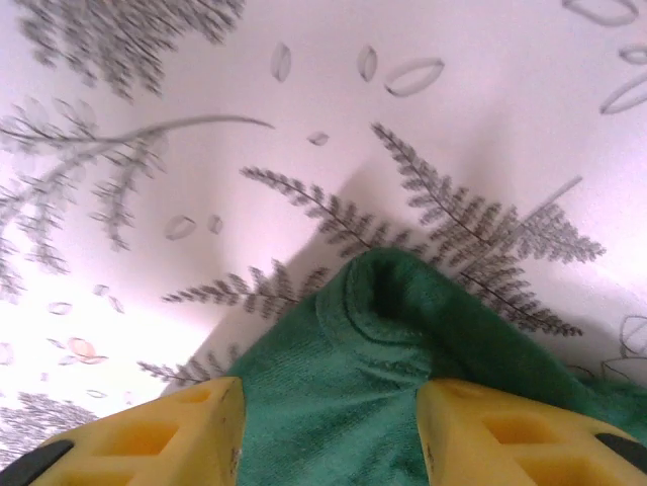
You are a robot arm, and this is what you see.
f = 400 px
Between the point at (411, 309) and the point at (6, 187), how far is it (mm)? ~101 millimeters
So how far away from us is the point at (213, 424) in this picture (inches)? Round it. ~3 inches
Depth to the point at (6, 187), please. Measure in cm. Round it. ~10 centimeters
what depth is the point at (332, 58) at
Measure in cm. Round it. ~7 centimeters
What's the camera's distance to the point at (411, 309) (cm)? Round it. ~8 centimeters
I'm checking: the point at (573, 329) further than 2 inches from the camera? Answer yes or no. Yes
